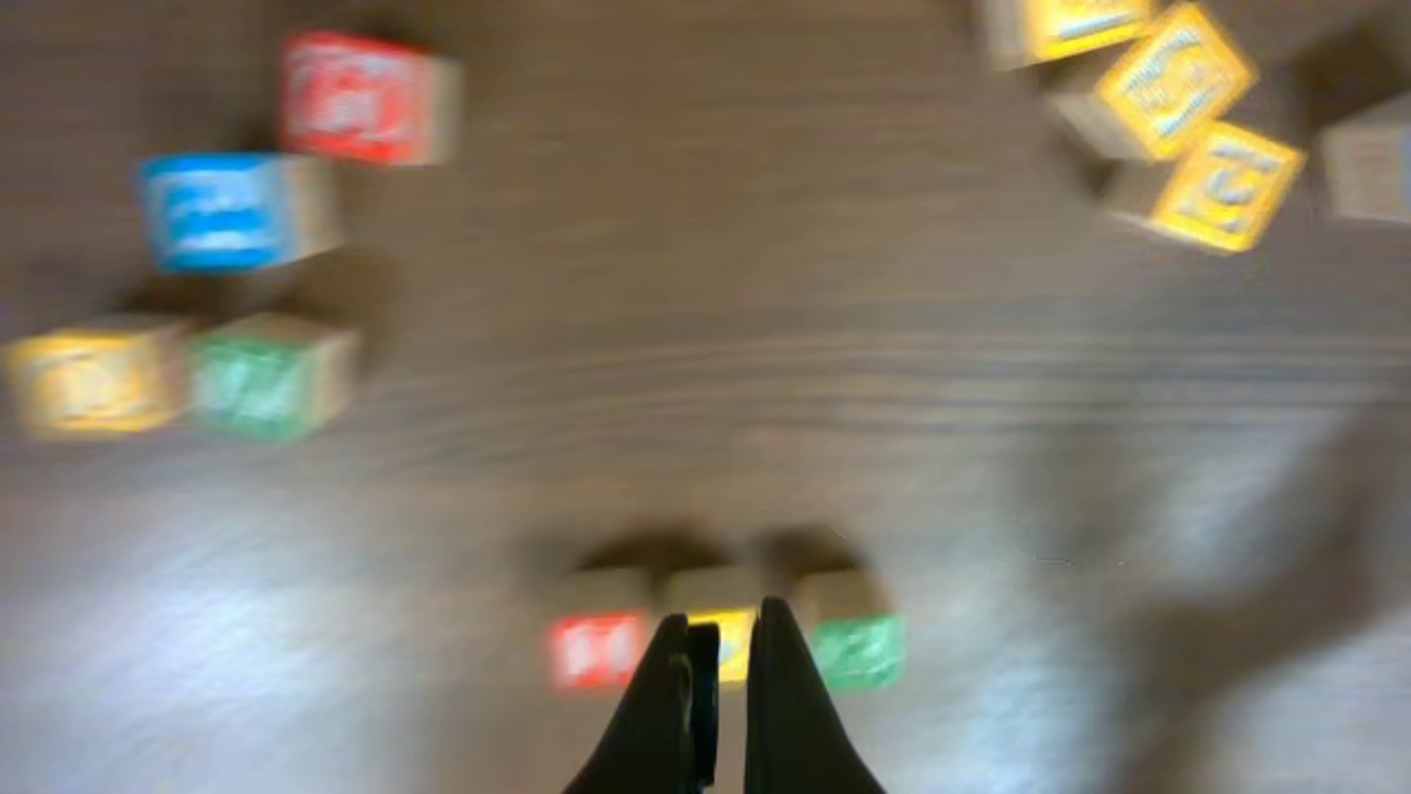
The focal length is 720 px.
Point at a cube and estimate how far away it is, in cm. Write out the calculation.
Position in the image: (243, 217)
Endpoints: (241, 155), (241, 270)
Size in the image = 270 - 155 = 115 px
Physical size ≈ 3.2 cm
Depth = focal length × physical size / size in the image = 720 × 3.2 / 115 = 20.0 cm
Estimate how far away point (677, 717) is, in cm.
6.9
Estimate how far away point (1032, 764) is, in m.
0.320
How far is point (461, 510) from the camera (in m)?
0.271
